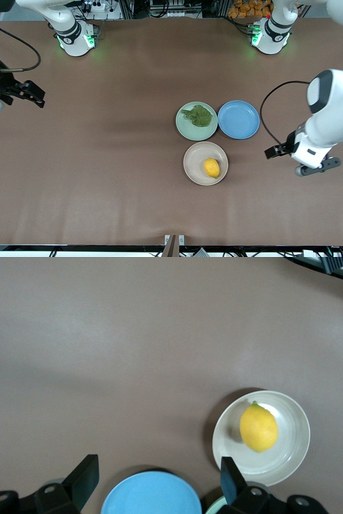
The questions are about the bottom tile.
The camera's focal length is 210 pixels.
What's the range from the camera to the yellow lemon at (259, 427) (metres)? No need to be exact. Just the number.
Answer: 0.36
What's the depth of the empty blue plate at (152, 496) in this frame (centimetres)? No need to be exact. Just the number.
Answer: 42
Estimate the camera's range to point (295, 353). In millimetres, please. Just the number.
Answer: 411
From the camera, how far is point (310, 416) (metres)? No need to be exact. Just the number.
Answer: 0.43
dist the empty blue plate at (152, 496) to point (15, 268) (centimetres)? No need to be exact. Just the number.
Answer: 49
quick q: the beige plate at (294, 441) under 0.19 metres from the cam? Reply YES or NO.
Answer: NO
